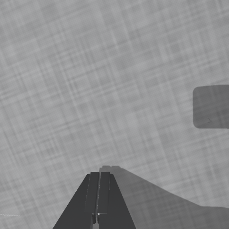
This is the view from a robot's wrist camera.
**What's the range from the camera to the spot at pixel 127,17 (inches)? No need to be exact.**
4 inches

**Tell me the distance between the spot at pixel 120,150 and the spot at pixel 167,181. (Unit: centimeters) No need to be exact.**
4 centimeters

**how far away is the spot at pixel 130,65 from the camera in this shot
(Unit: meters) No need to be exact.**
0.12 meters

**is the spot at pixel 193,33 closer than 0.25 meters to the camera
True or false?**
True

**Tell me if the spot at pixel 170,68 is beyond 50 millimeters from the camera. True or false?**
True

